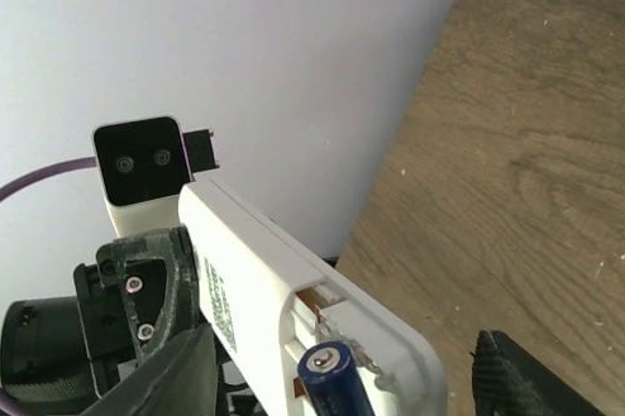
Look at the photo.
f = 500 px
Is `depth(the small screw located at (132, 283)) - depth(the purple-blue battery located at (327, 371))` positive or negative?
positive

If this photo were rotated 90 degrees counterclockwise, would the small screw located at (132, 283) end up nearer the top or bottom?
bottom

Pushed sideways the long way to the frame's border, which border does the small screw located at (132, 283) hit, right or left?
right

